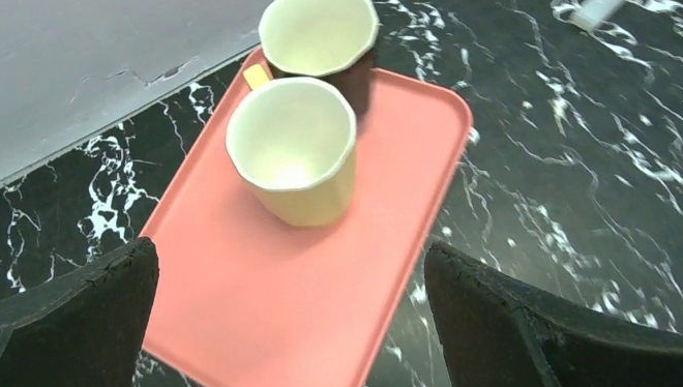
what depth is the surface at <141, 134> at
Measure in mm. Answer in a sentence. It's 426 millimeters away.
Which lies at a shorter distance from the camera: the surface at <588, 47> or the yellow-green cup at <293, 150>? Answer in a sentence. The yellow-green cup at <293, 150> is closer.
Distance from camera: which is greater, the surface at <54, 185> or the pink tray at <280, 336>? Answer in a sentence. That would be the surface at <54, 185>.
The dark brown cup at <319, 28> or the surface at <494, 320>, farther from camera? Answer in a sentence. The dark brown cup at <319, 28> lies farther out.
